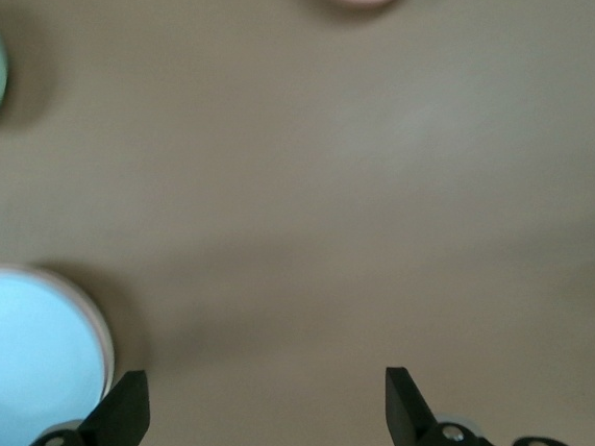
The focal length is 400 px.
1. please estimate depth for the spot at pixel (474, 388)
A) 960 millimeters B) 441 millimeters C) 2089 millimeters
B) 441 millimeters
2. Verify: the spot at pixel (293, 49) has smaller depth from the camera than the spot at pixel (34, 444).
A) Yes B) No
B) No
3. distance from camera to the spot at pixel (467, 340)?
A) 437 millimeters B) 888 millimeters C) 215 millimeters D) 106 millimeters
A) 437 millimeters
